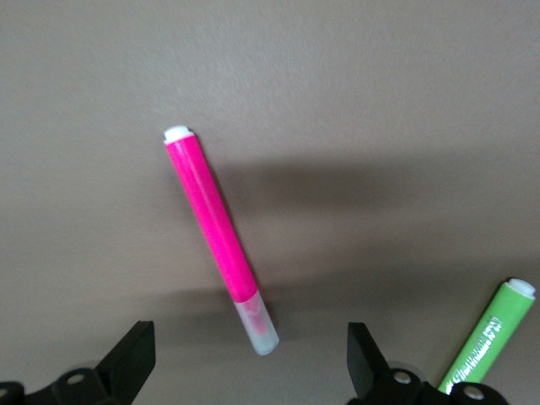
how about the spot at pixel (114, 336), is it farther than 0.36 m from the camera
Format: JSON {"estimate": false}
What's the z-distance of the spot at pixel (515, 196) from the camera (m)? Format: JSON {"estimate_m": 0.173}
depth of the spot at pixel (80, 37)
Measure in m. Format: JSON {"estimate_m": 0.152}
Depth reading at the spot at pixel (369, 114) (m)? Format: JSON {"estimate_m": 0.161}
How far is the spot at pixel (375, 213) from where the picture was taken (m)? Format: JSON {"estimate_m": 0.174}
